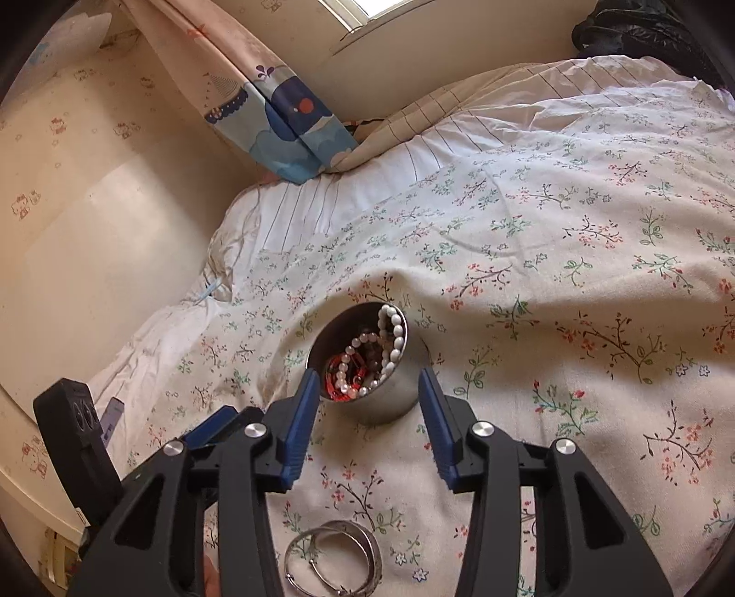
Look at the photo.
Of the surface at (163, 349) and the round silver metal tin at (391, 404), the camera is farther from the surface at (163, 349).
